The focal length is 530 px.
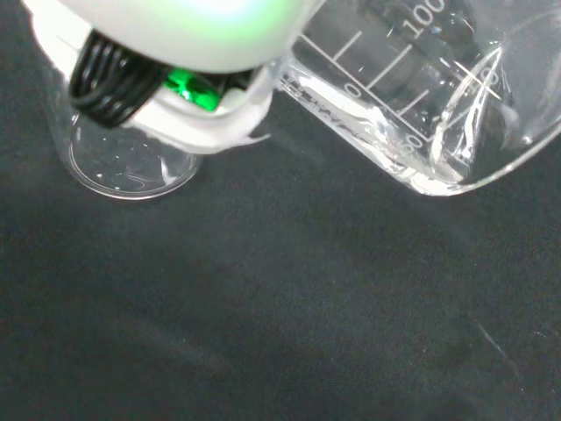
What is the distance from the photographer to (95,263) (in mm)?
207

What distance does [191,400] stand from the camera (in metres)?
0.190

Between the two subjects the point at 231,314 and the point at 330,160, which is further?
the point at 330,160

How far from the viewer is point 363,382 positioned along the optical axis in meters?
0.206

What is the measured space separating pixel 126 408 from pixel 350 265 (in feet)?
0.341

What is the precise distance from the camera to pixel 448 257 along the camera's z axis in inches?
9.56

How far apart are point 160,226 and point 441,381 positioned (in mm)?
128

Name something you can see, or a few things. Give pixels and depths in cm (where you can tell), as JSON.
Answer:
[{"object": "held beaker", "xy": [421, 97]}, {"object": "black cloth", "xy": [289, 333], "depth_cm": 21.0}]

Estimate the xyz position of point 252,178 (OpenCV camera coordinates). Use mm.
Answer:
(-14, -15, 241)

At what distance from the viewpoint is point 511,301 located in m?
0.239

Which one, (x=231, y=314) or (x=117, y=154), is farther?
(x=117, y=154)

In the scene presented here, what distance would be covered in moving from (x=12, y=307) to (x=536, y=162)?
254mm

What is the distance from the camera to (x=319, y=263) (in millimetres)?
227

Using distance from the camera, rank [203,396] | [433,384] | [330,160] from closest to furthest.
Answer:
1. [203,396]
2. [433,384]
3. [330,160]

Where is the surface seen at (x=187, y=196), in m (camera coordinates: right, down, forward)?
(-0.041, -0.006, 0.230)

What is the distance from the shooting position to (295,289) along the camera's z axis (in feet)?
0.719

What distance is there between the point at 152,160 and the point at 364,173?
99 millimetres

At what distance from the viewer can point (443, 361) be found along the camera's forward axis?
0.217m
